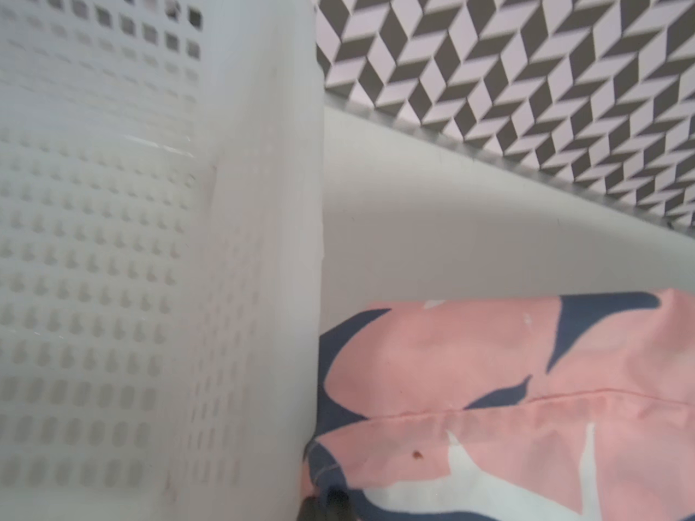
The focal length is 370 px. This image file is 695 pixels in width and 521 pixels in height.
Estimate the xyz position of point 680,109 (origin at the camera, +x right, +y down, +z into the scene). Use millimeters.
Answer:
(282, -121, 371)

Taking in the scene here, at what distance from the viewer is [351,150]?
0.32m

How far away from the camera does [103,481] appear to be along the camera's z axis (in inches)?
5.89

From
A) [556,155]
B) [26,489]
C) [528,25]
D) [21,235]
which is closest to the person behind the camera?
[26,489]

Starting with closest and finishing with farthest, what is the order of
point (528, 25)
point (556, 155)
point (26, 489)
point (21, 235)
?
point (26, 489) < point (21, 235) < point (528, 25) < point (556, 155)

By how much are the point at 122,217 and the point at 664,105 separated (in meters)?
0.44

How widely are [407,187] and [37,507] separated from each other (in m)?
0.31

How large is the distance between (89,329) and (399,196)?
0.24 metres

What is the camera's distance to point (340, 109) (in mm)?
329

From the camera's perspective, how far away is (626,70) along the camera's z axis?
0.34m

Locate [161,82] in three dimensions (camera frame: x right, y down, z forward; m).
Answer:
(-0.101, -0.090, 0.192)

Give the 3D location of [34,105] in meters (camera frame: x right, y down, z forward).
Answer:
(-0.173, -0.081, 0.185)

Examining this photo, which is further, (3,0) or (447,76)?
(447,76)

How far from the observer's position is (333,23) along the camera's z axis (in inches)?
11.15

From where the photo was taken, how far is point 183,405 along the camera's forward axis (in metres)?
0.17

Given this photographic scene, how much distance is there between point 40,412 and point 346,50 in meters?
0.30

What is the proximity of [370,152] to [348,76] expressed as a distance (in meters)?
0.06

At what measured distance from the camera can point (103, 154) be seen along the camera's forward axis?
0.20 m

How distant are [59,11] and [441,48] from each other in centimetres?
25.5

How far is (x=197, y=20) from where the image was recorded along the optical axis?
0.562 ft

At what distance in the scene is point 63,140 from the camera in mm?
189

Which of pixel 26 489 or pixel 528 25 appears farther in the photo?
pixel 528 25

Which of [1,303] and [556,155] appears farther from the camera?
[556,155]
